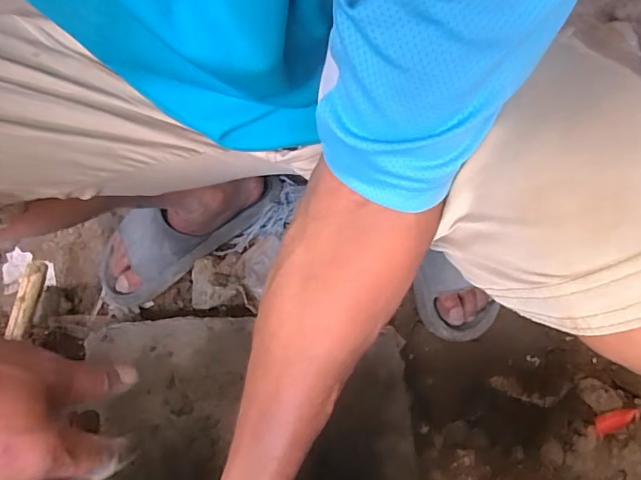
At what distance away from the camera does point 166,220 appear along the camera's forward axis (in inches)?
24.44

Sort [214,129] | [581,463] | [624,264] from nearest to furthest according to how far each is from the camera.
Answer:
[624,264] < [214,129] < [581,463]

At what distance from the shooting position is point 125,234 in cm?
64.3

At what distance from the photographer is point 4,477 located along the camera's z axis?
0.266m

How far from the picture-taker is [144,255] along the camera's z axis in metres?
0.623

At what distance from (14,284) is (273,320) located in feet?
1.981

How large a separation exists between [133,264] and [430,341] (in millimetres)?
404

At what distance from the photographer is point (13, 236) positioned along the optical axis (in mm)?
402

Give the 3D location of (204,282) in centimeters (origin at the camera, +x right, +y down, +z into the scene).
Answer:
(-16.1, 5.8, 65.9)

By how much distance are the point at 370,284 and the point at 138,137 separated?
0.250 m

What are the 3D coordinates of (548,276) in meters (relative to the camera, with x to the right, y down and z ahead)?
(0.115, 0.018, 0.228)

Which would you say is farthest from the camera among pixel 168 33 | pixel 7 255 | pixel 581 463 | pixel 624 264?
pixel 7 255

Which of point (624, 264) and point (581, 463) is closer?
point (624, 264)

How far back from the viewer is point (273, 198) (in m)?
0.663

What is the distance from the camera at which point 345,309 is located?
0.294m

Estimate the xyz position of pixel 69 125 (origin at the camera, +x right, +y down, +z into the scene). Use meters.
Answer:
(-0.199, -0.092, 0.375)

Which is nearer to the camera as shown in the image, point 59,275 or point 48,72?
point 48,72

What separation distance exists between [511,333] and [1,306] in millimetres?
725

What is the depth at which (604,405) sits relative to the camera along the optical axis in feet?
1.809

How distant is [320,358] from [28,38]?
328 mm

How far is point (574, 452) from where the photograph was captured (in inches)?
21.18

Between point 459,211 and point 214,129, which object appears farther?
point 214,129

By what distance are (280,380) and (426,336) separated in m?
0.343
